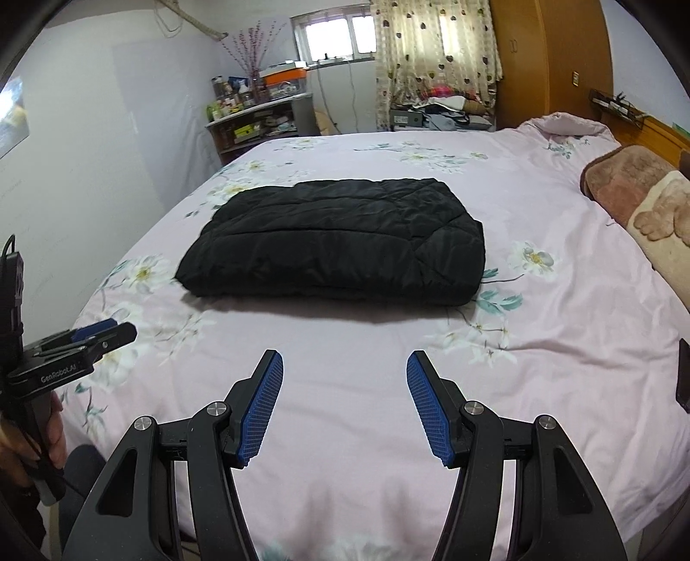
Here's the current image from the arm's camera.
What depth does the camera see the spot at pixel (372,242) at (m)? It's roughly 0.322 m from the lens.
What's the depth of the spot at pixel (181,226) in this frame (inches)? Depth: 23.4 in.
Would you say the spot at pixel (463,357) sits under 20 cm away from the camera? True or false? false
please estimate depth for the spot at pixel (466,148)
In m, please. Roughly 0.809 m from the viewpoint.
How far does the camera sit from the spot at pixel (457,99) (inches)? Roughly 49.5 in.
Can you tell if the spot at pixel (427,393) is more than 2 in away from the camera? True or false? true
